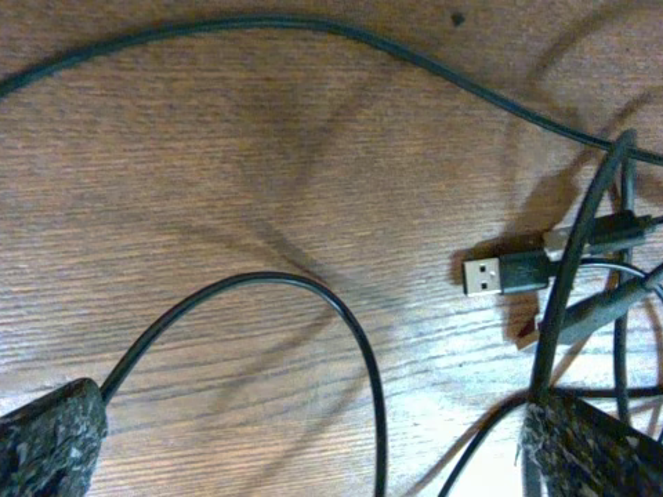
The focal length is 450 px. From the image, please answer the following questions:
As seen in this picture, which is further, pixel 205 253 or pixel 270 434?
pixel 270 434

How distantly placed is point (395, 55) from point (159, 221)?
0.087 metres

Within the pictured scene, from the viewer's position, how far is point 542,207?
0.162 metres

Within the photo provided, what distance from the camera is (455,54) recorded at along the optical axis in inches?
5.52

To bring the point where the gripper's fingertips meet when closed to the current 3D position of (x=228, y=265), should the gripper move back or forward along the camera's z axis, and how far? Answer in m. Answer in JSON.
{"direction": "forward", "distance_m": 0.047}

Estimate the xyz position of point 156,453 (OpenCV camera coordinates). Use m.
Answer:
(-0.061, 0.071, 0.154)

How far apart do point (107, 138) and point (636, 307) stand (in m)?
0.205

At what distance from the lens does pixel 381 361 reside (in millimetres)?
164

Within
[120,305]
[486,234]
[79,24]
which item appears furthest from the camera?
[486,234]

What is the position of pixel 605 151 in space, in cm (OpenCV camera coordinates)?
(9.9, -3.5, 16.1)

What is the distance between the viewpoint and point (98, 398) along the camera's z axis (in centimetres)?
9.2

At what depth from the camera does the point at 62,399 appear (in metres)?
0.079

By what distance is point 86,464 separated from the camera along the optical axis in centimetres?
8.7

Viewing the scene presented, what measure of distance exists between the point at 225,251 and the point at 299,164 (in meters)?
0.036

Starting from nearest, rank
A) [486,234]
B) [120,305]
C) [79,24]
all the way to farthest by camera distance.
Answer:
[79,24]
[120,305]
[486,234]

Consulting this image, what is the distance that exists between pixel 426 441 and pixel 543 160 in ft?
0.380

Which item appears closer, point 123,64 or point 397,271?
point 123,64

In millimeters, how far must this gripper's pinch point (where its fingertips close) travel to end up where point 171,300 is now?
69

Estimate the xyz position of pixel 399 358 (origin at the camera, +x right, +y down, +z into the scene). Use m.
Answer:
(0.025, 0.040, 0.166)

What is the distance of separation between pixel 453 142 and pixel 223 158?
0.074 m

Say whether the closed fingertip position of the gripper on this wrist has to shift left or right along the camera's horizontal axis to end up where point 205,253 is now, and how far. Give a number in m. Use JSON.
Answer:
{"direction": "left", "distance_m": 0.038}

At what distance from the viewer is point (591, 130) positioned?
0.518 ft

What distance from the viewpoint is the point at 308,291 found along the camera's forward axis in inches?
5.92

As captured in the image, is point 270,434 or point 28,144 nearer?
point 28,144

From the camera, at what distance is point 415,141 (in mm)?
145

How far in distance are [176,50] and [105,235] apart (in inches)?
2.24

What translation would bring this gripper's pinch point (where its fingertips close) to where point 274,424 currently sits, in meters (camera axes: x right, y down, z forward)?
(-0.019, 0.030, 0.066)
